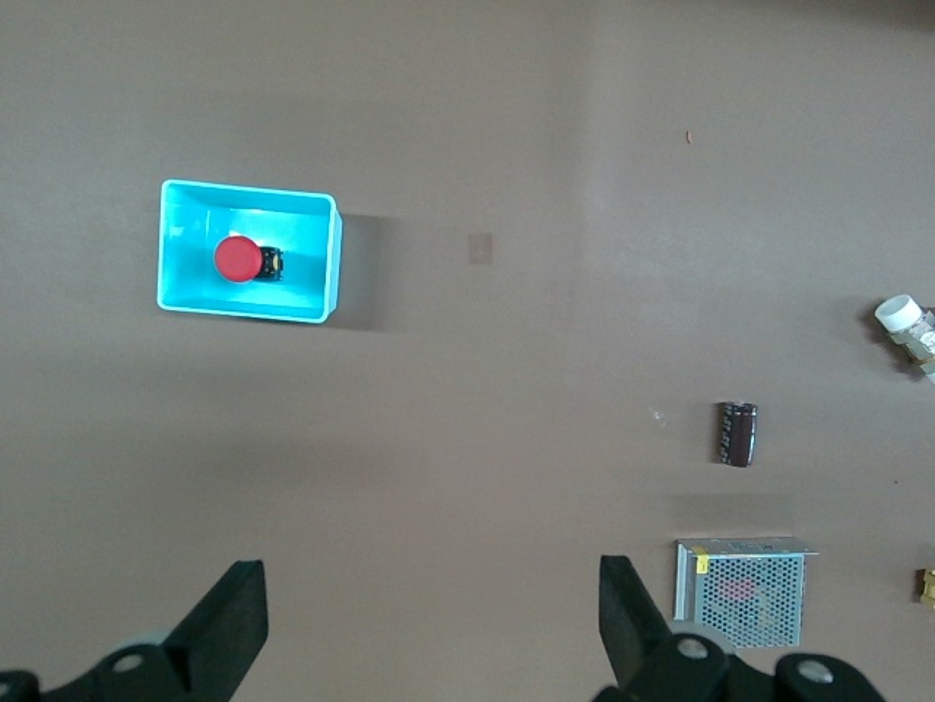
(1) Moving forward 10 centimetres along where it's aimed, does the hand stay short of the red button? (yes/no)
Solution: Yes.
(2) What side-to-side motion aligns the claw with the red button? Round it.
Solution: Maybe 18 centimetres left.
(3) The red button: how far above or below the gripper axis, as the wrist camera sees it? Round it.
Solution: Move 12 centimetres up.
